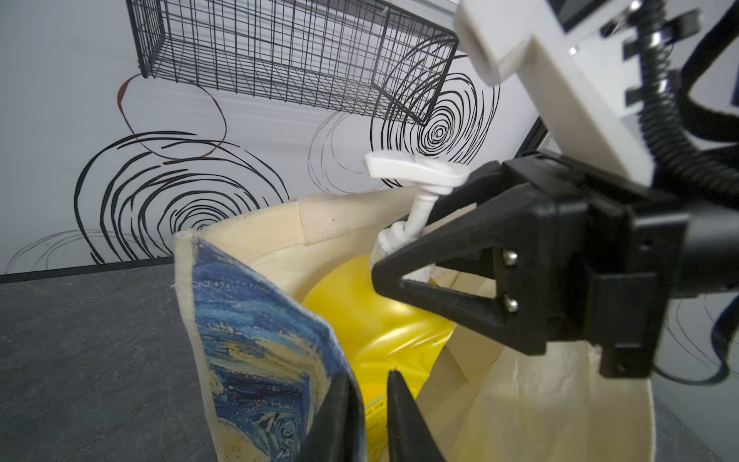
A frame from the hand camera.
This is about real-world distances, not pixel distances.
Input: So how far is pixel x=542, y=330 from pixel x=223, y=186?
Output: 481 mm.
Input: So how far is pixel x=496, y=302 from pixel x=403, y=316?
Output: 48 mm.
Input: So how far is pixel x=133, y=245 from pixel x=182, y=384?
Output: 254 mm.
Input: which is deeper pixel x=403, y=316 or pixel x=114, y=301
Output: Pixel x=114, y=301.
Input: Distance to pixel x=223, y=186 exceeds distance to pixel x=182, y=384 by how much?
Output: 133 mm.
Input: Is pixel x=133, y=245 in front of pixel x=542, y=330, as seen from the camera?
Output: No.
